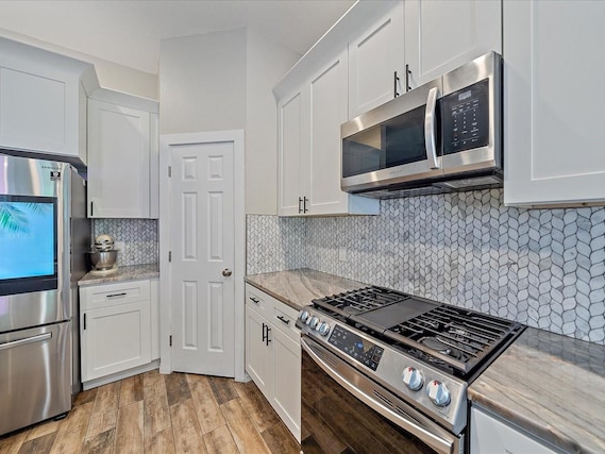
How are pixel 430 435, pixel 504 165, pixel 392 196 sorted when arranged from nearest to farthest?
1. pixel 430 435
2. pixel 504 165
3. pixel 392 196

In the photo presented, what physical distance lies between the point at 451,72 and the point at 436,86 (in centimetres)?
6

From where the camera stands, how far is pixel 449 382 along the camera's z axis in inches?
28.9

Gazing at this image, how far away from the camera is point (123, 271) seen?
2641mm

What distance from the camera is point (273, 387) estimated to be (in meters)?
1.83

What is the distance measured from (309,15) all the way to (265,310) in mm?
2372

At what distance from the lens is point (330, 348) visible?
118 cm

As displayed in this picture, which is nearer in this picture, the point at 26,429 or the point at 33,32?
the point at 26,429

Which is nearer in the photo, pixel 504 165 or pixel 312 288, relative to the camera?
pixel 504 165

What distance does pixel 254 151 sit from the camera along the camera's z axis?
8.04ft

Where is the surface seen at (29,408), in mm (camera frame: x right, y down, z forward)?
(-1792, 1200, 1877)

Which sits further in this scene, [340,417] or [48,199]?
[48,199]

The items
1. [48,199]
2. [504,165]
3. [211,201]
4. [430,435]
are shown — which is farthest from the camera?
[211,201]

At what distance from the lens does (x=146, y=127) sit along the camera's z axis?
2.74 m

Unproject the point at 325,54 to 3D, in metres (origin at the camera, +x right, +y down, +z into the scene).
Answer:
(0.17, -1.18, 1.83)

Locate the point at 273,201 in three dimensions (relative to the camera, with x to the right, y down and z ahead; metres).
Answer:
(-0.26, -0.24, 2.57)

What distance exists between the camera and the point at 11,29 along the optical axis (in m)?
2.46

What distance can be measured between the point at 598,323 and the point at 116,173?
3.39 m

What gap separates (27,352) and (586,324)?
3.05 meters

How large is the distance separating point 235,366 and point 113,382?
1.05 meters

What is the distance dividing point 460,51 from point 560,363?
1.15 m

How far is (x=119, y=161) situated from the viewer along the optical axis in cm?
263

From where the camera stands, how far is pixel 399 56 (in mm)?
1287
